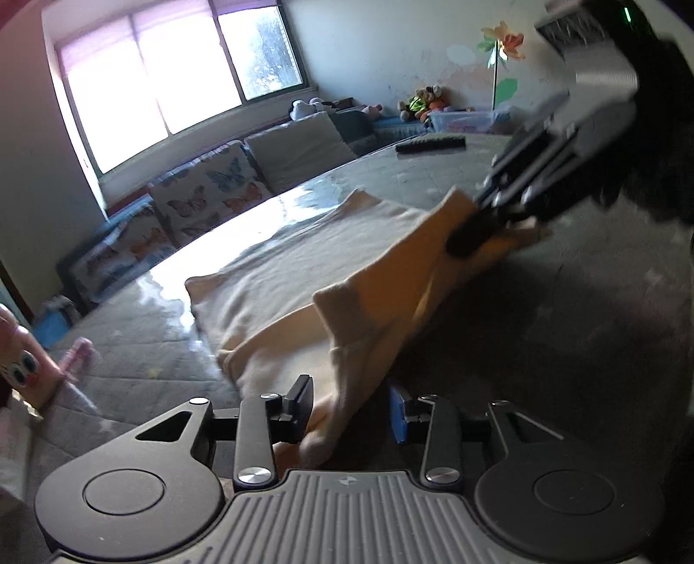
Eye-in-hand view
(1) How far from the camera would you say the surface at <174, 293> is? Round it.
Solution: Around 40 cm.
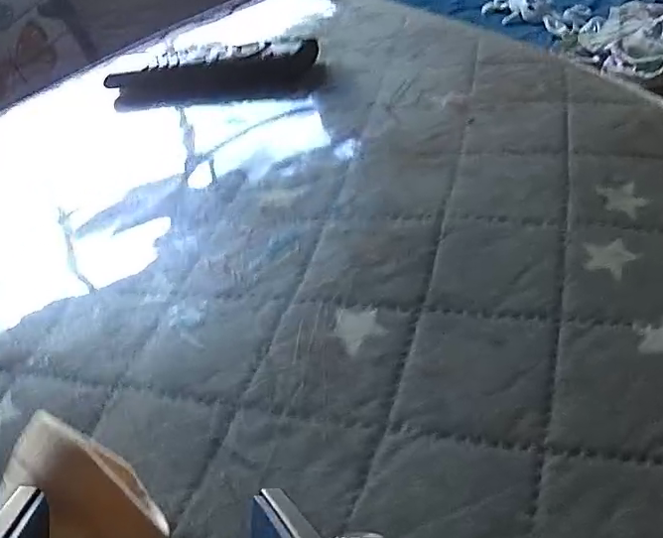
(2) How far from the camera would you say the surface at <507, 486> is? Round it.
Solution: Around 21 cm.
